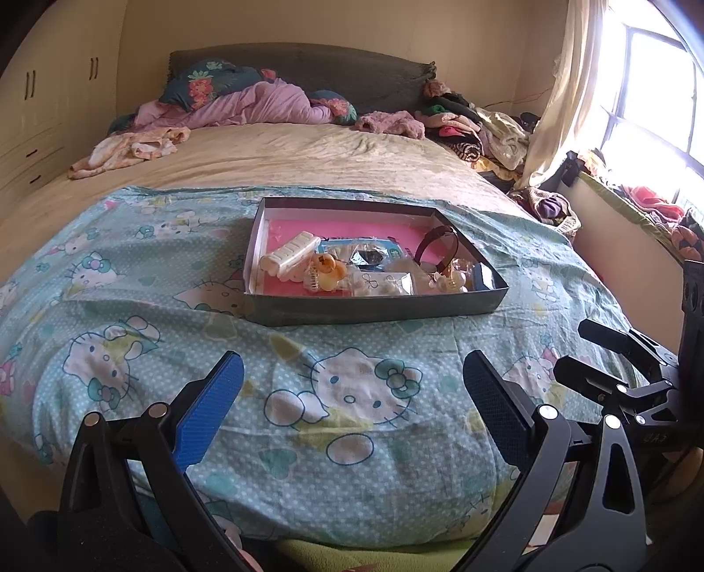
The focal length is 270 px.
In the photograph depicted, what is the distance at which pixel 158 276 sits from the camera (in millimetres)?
273

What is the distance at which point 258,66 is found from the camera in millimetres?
1461

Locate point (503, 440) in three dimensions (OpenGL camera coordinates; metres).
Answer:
(0.050, -0.053, -0.068)

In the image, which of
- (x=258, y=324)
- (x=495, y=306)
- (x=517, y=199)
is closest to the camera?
(x=258, y=324)

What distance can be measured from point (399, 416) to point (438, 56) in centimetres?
262.7

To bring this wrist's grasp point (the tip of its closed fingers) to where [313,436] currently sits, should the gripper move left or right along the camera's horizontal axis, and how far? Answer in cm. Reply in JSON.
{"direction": "left", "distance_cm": 2.9}

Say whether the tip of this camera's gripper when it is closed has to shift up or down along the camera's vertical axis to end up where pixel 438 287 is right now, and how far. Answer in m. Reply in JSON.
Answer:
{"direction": "up", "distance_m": 0.027}

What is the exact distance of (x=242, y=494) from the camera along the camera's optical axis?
0.14 metres

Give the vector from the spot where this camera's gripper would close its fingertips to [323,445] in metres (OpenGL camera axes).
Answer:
(-0.021, -0.090, -0.046)

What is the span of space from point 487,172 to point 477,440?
1846 millimetres

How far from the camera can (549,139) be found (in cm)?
130.4

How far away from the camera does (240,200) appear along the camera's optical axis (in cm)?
45.2

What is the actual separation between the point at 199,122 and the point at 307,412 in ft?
5.01

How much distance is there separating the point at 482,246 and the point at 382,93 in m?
1.85

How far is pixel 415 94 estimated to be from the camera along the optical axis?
1.73 m

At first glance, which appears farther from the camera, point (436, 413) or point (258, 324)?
point (258, 324)

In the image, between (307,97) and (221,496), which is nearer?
(221,496)

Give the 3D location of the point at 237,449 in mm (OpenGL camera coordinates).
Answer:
(-85, -126, -162)

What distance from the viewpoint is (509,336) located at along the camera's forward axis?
0.29 m

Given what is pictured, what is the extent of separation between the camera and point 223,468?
0.487 ft

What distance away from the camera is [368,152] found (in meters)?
0.89

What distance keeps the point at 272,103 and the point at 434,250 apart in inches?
52.72

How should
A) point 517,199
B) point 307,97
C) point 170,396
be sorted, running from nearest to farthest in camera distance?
point 170,396 → point 307,97 → point 517,199

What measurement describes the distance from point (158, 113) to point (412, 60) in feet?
6.47

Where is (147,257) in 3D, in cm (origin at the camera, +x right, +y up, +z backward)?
(-27.7, 3.2, -29.2)

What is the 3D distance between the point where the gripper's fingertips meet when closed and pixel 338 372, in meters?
0.11

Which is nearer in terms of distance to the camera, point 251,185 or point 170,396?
point 170,396
